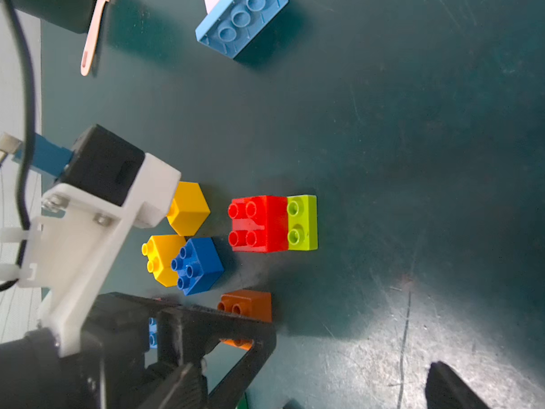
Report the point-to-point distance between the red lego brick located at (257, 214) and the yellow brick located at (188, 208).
87 mm
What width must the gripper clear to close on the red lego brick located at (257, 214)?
38 mm
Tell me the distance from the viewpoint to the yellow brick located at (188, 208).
245 mm
